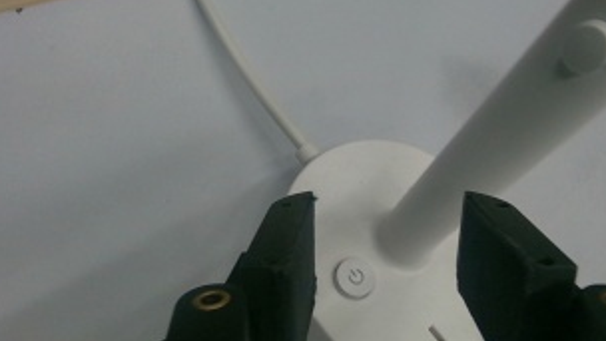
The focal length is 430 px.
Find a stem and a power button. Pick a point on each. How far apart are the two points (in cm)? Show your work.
Stem: at (493, 128), depth ≈ 10.8 cm
Power button: at (355, 282), depth ≈ 16.2 cm
Offset across the image ≈ 5.9 cm
Depth offset = 16.2 - 10.8 = 5.4 cm
Distance = sqrt(offset across the image^2 + depth offset^2) = sqrt(5.9^2 + 5.4^2) = 8.0 cm
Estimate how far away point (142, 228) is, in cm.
17.9
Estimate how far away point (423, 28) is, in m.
0.297
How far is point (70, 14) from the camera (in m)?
0.217
